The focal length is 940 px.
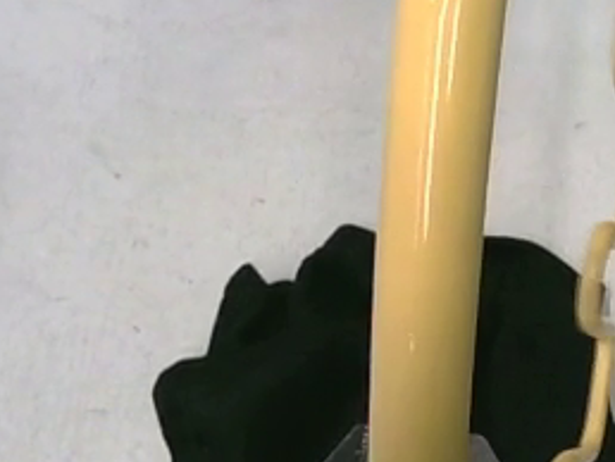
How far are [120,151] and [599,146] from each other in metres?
0.205

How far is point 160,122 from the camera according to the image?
42.6cm

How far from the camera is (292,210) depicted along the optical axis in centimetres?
38.8

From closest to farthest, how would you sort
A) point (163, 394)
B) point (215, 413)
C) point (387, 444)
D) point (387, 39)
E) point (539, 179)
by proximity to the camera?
point (387, 444) → point (215, 413) → point (163, 394) → point (539, 179) → point (387, 39)

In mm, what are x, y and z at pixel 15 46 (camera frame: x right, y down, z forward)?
(-132, -83, 471)

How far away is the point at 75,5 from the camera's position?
467 mm

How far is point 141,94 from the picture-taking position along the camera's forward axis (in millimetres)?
435

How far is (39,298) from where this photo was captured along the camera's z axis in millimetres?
414

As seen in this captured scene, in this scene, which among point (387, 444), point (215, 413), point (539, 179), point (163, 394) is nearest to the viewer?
point (387, 444)

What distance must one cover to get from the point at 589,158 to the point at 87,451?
228mm

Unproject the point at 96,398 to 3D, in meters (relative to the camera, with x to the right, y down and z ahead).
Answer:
(-0.084, 0.068, 0.387)

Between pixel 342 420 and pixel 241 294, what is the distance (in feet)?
0.220

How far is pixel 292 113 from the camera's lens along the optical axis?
15.94 inches

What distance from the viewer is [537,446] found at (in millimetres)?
288

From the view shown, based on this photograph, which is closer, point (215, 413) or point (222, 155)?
point (215, 413)

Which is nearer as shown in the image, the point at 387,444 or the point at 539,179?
the point at 387,444

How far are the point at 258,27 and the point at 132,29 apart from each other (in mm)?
62

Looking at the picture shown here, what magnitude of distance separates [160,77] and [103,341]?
12.0 centimetres

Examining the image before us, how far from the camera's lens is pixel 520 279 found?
0.323m

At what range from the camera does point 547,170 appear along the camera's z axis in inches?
14.00

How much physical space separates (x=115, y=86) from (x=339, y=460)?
1.123ft

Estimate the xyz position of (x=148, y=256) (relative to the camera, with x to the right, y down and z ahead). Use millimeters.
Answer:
(-64, 11, 403)
